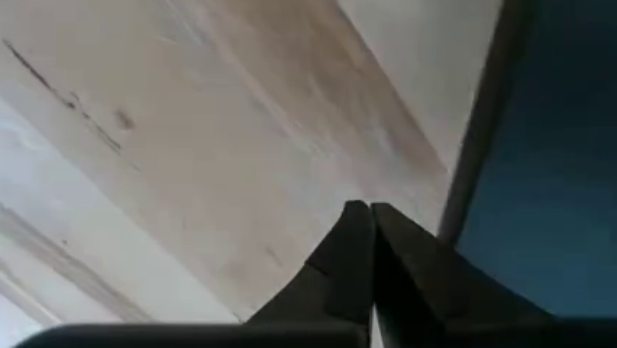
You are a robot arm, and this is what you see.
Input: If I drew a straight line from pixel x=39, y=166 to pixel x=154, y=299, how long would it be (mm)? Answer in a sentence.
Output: The segment joining pixel x=39, y=166 and pixel x=154, y=299 has a length of 53 mm.
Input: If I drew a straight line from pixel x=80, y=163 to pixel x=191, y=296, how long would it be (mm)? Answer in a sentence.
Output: The segment joining pixel x=80, y=163 and pixel x=191, y=296 has a length of 53 mm.
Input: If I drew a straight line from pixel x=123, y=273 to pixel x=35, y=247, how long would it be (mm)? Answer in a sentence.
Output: The segment joining pixel x=123, y=273 and pixel x=35, y=247 has a length of 27 mm.
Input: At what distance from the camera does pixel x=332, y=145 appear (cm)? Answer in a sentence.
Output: Pixel x=332, y=145 lies at roughly 12.8 cm from the camera.
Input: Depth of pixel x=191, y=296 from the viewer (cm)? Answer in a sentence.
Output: Looking through the camera, pixel x=191, y=296 is about 15.2 cm away.
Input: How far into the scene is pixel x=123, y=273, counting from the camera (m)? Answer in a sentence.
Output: The range from the camera to pixel x=123, y=273 is 0.149 m.
